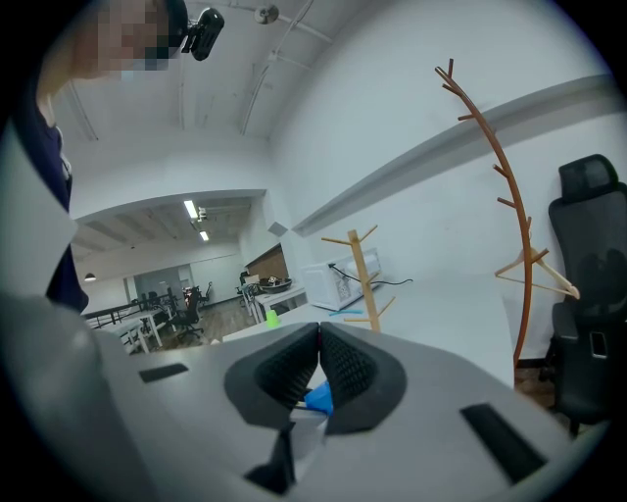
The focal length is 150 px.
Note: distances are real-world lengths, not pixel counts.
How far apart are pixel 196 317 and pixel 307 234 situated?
307.9 cm

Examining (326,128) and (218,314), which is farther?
(218,314)

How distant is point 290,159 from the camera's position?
164.7 cm

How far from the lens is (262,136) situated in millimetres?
2007

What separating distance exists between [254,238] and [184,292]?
2.875 metres

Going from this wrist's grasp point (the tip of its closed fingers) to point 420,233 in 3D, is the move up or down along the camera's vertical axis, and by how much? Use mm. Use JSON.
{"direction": "up", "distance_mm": 154}

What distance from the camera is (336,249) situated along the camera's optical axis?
1.530 metres

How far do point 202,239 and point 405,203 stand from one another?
647.5 cm

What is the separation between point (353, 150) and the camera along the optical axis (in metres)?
0.952

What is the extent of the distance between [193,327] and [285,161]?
12.267 feet

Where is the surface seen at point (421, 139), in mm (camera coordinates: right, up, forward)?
(541, 587, 589)

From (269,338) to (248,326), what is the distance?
10.760 ft

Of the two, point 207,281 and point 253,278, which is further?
point 207,281

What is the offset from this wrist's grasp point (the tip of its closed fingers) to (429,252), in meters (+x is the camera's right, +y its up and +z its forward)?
(0.699, 0.035, 0.709)

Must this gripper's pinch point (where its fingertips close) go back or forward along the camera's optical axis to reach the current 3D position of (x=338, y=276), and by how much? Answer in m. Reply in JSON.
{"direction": "forward", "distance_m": 0.613}

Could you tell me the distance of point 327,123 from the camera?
3.493 feet

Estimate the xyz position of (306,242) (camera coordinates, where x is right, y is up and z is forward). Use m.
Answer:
(-0.191, 0.093, 1.977)

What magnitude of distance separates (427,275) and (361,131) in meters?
1.079

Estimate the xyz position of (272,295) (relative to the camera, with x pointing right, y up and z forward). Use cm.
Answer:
(-51.0, -49.4, 150.8)

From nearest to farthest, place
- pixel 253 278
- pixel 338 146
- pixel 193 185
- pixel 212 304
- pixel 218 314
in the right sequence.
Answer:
1. pixel 338 146
2. pixel 193 185
3. pixel 253 278
4. pixel 218 314
5. pixel 212 304

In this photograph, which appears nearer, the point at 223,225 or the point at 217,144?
the point at 217,144

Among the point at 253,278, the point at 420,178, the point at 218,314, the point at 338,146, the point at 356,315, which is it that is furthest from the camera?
the point at 218,314

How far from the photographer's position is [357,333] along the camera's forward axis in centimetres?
8.4

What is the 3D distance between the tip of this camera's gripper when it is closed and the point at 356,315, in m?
0.594

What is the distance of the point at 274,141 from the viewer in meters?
1.919

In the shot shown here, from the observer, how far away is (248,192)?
187.8 centimetres

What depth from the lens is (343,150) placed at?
40.18 inches
